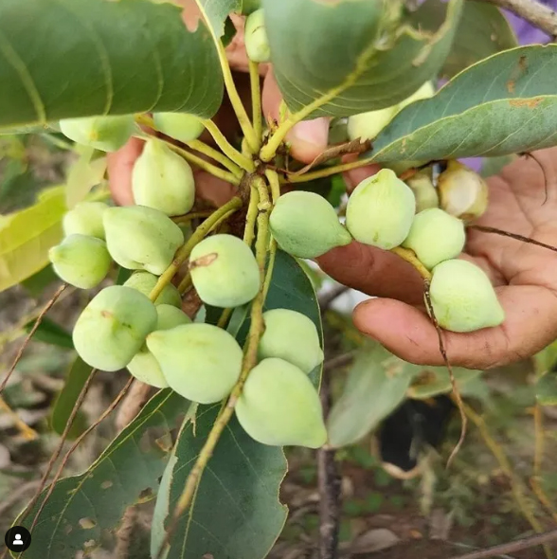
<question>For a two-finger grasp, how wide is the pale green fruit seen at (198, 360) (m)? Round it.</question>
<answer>0.02</answer>
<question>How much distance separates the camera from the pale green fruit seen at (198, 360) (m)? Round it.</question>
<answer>0.22</answer>
